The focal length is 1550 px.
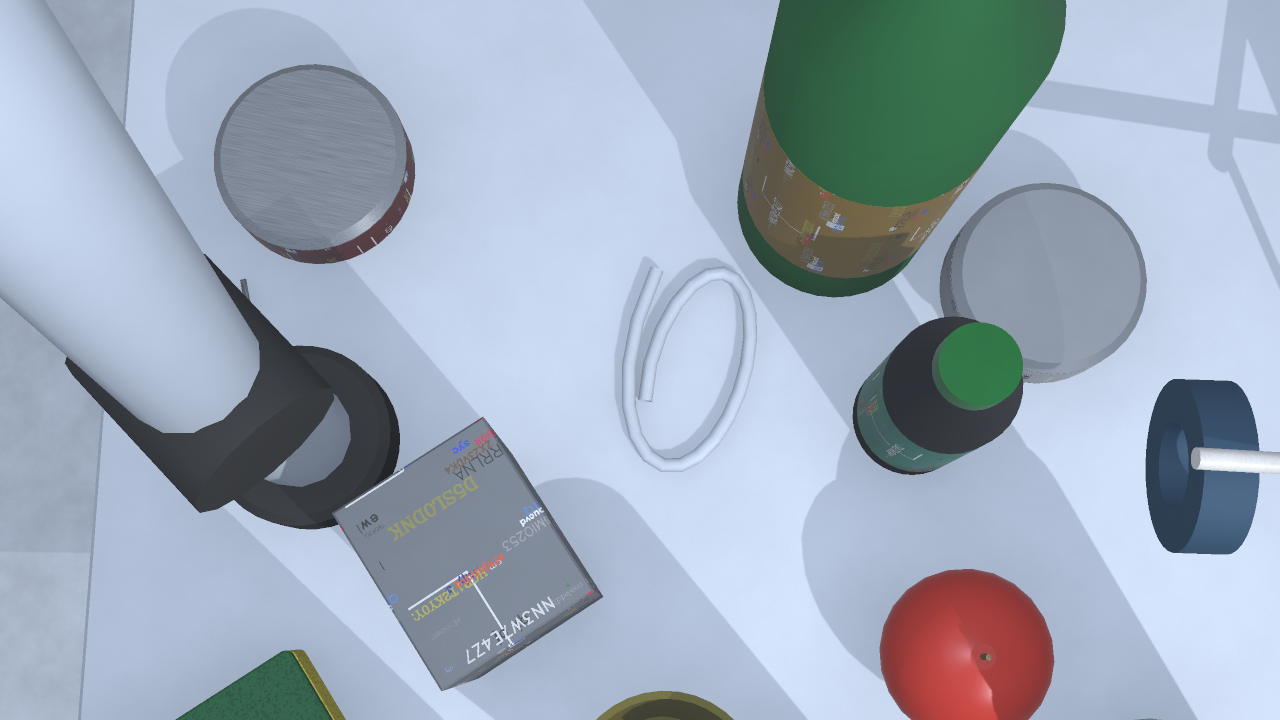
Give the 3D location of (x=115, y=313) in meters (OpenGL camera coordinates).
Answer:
(-0.123, 0.011, -0.362)

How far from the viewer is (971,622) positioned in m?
0.614

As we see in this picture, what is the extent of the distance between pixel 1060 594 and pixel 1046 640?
2.36 inches

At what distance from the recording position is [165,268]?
0.367m

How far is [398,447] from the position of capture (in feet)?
2.241

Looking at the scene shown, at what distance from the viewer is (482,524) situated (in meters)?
0.554

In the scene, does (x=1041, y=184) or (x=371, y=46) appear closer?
(x=1041, y=184)

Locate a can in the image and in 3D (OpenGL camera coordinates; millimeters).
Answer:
(314, 164), at (-142, 86, -676)

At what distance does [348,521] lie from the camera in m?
0.554

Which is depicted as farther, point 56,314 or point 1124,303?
point 1124,303

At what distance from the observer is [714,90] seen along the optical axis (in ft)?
2.355

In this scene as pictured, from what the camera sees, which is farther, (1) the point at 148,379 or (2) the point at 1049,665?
(2) the point at 1049,665

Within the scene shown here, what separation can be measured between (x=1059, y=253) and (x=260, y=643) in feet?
1.270

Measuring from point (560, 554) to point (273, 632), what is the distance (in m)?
0.188

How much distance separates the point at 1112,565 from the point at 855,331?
15.3cm

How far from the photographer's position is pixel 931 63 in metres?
0.448

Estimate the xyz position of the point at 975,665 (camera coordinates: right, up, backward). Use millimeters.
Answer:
(132, -121, -610)

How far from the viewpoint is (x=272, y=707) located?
641 mm
